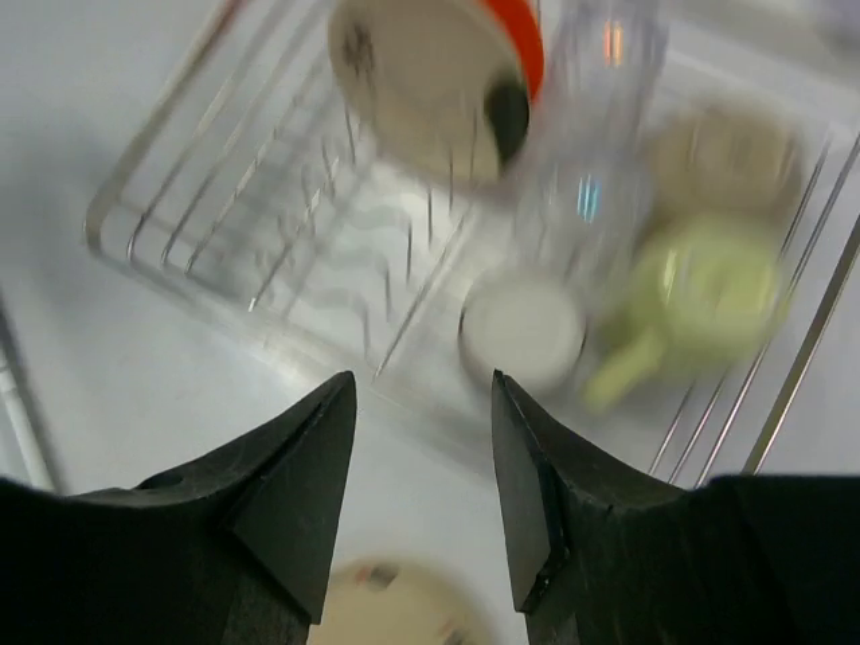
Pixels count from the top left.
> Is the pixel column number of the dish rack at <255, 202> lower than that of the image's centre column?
Yes
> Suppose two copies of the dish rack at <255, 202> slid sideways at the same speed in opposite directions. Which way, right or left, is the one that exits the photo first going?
Left
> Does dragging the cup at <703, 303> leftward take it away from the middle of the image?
No
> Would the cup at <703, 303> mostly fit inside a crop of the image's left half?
No
